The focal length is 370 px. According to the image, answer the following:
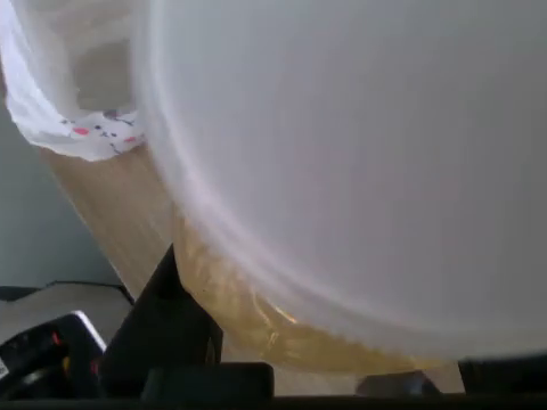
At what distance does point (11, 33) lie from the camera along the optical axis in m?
0.354

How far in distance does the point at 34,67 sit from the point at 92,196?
13.9 cm

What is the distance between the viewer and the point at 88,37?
1.558 ft

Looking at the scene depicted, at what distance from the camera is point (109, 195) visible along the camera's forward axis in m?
0.432

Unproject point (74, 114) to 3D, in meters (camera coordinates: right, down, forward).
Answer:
(-0.193, -0.089, 0.374)

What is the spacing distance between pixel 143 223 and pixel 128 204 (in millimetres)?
30

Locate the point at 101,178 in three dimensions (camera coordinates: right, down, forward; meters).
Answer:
(-0.196, -0.031, 0.439)

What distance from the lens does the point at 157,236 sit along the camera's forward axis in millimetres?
416

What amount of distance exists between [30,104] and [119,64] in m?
0.158

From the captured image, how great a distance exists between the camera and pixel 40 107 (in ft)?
1.212

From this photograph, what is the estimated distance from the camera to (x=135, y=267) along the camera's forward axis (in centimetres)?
39.9

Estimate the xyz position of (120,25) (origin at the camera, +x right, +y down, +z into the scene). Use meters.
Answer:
(-0.197, -0.232, 0.491)

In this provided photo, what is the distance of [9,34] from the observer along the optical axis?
35.6 cm

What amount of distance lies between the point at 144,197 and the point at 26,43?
181mm

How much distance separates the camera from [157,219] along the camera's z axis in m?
0.425

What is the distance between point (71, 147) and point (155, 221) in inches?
4.41

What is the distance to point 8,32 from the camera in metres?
0.356
